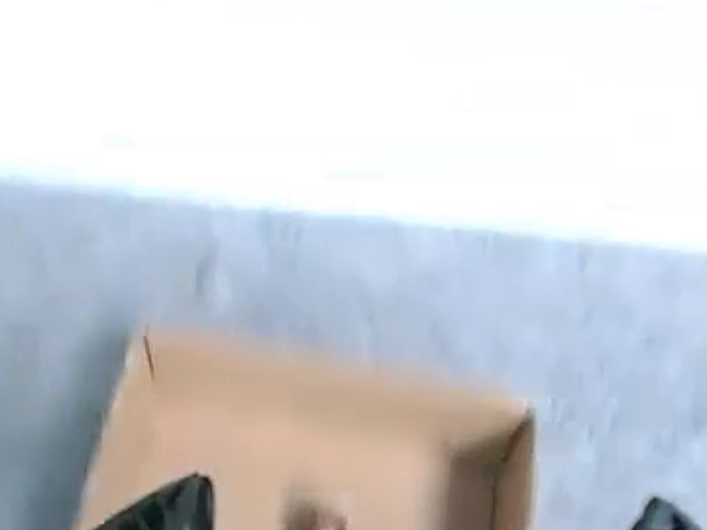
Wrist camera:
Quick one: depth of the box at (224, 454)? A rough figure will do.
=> 37 centimetres from the camera.
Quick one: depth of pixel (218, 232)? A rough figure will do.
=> 44 centimetres from the camera.
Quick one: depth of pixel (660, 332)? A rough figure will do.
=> 43 centimetres from the camera.
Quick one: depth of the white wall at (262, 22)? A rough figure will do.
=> 36 centimetres from the camera.
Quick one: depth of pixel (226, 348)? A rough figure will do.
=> 34 centimetres from the camera.
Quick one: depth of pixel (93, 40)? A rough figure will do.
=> 37 centimetres from the camera.
